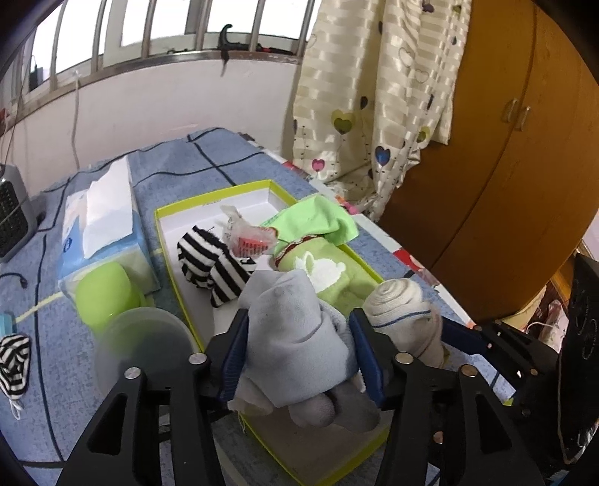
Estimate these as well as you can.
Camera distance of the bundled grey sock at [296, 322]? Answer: Approximately 91 mm
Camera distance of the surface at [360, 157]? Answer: Approximately 636 mm
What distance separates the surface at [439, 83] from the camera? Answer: Approximately 504 mm
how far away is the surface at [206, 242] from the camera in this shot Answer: Approximately 163 mm
